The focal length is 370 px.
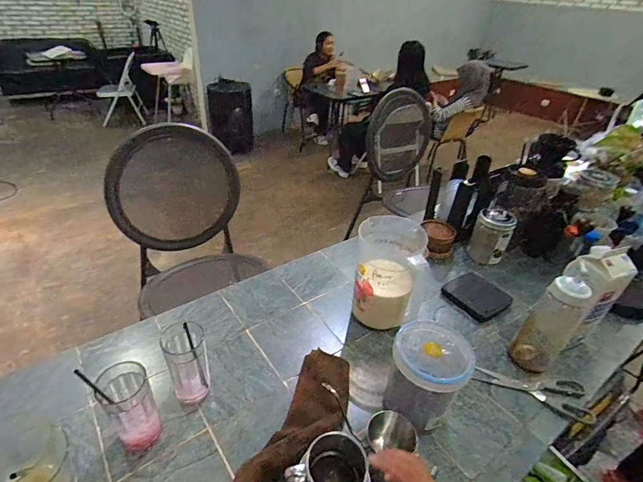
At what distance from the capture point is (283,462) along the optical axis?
21.22 inches

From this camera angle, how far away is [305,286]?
909mm

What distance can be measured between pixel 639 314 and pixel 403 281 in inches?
24.70

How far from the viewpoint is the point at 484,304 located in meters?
0.876

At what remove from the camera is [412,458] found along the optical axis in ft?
1.269

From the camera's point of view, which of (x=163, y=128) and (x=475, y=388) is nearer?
(x=475, y=388)

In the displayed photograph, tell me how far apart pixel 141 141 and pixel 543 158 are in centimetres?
119.8

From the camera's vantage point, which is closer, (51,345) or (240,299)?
(240,299)

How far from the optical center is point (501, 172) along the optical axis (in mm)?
1091

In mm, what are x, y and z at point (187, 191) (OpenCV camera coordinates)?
(-455, -169, 1225)

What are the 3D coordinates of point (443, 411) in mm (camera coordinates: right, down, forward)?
(209, 294, 643)

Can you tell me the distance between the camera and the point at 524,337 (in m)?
0.765

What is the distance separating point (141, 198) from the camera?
1.158m

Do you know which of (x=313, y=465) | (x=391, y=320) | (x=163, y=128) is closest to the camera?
(x=313, y=465)

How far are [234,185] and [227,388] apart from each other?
31.28 inches

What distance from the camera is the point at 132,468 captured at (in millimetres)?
542

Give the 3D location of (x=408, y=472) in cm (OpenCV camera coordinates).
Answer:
(8.5, 22.9, 36.8)

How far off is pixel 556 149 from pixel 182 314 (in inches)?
41.55

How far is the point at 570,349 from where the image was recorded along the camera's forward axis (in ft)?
2.585

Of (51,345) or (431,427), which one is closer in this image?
(431,427)

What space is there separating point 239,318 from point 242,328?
0.095ft

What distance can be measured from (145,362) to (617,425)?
1.432 m

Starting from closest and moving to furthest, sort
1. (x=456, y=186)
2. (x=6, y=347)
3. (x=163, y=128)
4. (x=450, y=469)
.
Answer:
(x=450, y=469)
(x=456, y=186)
(x=163, y=128)
(x=6, y=347)
